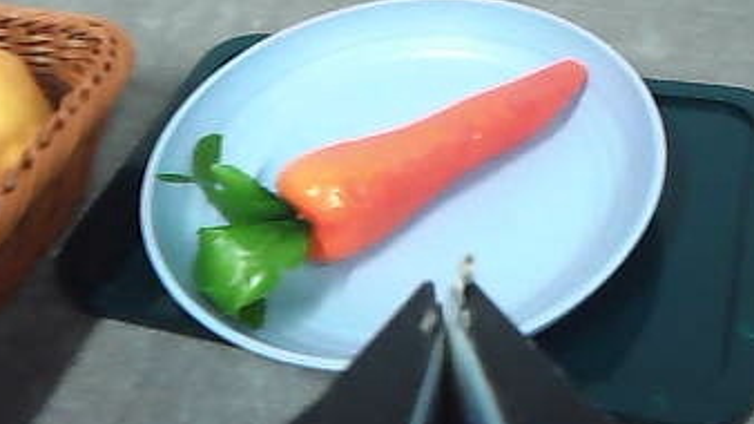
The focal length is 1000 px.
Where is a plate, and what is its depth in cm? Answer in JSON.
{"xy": [554, 213], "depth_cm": 38.0}
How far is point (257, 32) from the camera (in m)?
0.502
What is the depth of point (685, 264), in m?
0.362
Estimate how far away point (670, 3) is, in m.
0.482
